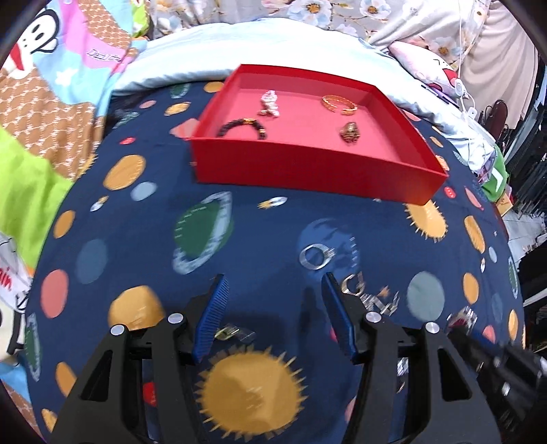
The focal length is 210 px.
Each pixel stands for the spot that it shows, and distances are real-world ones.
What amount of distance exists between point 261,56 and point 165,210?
0.389 metres

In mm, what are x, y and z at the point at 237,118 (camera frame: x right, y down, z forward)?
(-47, -133, 245)

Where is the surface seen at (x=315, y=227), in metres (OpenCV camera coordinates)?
(0.034, 0.004, 0.166)

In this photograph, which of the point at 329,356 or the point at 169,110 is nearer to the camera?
the point at 329,356

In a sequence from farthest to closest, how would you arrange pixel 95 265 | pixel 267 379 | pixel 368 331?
1. pixel 95 265
2. pixel 267 379
3. pixel 368 331

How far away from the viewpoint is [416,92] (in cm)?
42.1

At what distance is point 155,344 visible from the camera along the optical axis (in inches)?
2.23

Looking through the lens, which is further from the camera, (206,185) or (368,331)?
(206,185)

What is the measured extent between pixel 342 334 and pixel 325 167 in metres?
0.123

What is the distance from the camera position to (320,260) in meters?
0.153

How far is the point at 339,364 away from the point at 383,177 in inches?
6.01

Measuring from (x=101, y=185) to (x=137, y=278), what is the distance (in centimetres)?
12.9

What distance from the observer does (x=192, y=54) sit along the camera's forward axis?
344 millimetres

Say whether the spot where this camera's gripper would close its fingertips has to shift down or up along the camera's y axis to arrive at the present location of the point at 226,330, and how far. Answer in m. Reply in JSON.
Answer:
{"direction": "down", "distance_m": 0.035}

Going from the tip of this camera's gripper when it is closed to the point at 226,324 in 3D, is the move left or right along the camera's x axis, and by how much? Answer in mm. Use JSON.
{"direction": "left", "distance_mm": 30}

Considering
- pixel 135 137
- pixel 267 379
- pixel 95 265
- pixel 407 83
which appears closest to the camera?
pixel 267 379

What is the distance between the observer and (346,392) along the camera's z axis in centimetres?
10.0

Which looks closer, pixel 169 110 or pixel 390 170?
pixel 390 170

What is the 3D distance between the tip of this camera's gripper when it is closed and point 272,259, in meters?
0.021

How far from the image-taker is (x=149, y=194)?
0.559ft

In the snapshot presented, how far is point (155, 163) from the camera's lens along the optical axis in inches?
7.61

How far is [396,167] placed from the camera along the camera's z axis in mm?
152

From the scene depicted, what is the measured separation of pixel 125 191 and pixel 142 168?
3.2 cm

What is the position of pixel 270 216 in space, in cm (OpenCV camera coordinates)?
(-0.3, -0.5, 16.7)

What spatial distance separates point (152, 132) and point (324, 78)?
28.0cm

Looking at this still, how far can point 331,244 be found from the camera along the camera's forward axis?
0.161m

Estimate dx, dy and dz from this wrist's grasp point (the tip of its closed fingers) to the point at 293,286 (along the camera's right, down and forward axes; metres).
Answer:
(0.014, 0.010, 0.010)
